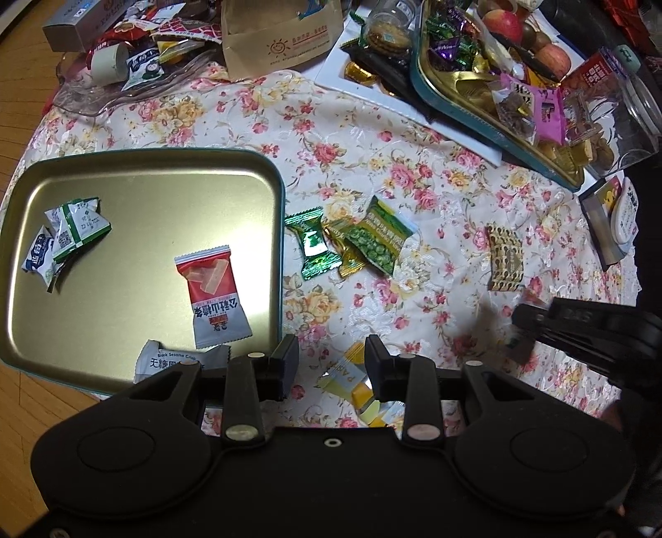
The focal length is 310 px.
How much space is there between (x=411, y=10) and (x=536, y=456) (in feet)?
1.50

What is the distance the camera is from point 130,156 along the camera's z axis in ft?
0.76

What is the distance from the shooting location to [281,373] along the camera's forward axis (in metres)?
0.10

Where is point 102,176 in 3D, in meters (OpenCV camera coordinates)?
(-0.236, -0.094, 0.238)

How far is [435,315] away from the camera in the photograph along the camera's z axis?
0.29 meters

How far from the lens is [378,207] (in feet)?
0.91

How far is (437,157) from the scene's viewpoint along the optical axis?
0.32 metres

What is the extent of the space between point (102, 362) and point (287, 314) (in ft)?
0.60

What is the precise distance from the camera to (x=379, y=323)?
274 millimetres

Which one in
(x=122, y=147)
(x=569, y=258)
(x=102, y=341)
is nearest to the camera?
(x=102, y=341)

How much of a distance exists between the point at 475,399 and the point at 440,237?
0.812 ft

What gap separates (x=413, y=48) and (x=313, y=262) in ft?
0.86

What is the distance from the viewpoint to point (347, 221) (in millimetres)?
275

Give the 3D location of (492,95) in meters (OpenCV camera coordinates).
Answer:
(0.164, -0.180, 0.252)

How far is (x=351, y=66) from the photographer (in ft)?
0.95

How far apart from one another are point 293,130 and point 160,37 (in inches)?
7.91

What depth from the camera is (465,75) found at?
0.26m

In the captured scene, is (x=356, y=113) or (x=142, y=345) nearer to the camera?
(x=142, y=345)

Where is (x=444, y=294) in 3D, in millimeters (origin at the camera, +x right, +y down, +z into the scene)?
(108, 25, 291)

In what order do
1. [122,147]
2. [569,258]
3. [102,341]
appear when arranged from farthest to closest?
[569,258] → [122,147] → [102,341]

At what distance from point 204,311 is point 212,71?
24.9 centimetres

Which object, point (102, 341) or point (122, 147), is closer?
point (102, 341)

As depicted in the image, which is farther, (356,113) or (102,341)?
(356,113)
